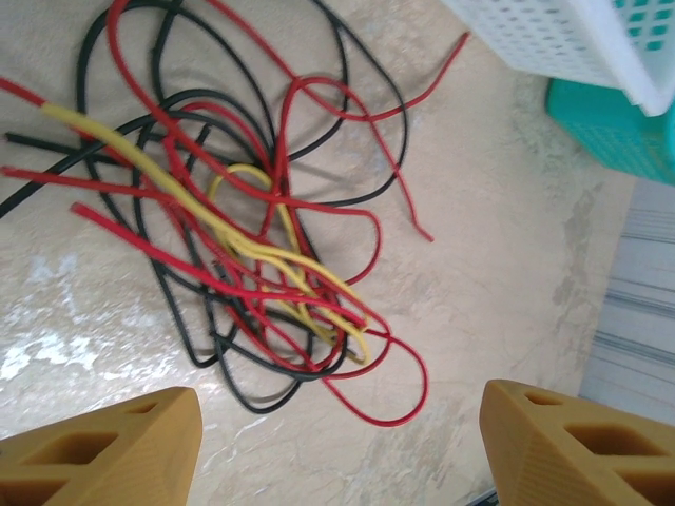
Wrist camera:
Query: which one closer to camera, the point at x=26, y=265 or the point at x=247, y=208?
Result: The point at x=26, y=265.
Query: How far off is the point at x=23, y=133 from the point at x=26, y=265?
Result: Approx. 0.046 metres.
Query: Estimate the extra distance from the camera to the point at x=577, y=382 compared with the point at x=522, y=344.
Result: Approx. 0.177 metres.
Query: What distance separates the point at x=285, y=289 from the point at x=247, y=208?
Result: Approx. 0.045 metres.
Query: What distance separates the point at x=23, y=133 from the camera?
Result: Approx. 0.137 metres.
